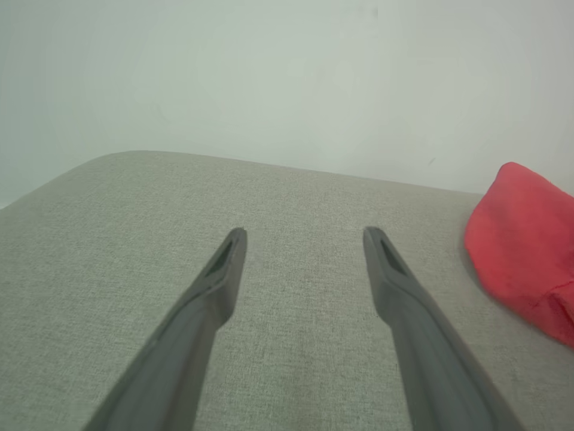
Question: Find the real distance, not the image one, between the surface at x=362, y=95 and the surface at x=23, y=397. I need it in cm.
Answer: roughly 60.9 cm

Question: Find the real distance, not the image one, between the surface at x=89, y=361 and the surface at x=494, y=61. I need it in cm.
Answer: roughly 72.4 cm

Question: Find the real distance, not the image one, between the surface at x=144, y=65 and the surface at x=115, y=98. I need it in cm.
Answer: roughly 9.6 cm

